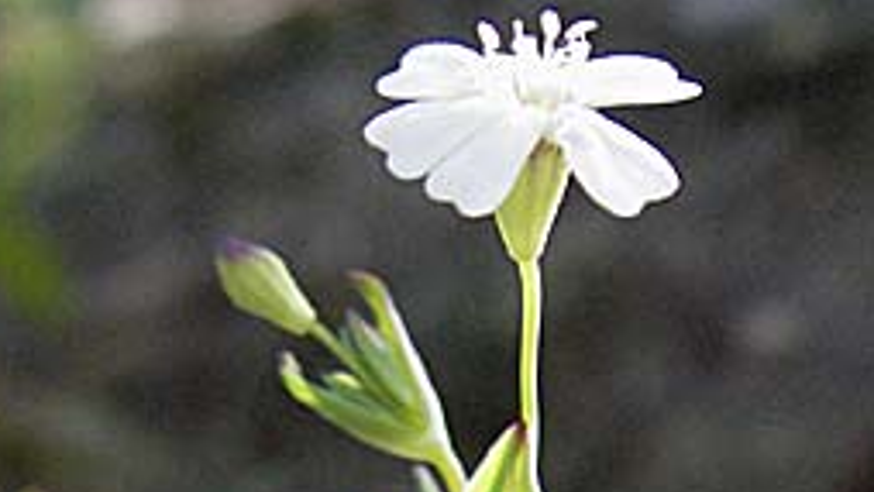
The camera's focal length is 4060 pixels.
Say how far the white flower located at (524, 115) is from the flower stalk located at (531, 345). Roughly 0.5 in.
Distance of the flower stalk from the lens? Depth: 8.6 in.
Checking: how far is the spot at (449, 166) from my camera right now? I'd say 8.2 in.
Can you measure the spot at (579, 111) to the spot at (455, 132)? It comes to 0.3 in.
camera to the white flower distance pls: It's roughly 8.4 in from the lens.
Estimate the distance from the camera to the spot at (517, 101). 8.5 in or so.
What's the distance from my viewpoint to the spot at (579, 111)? Maybe 8.4 in.
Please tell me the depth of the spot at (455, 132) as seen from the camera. 8.3 in or so.
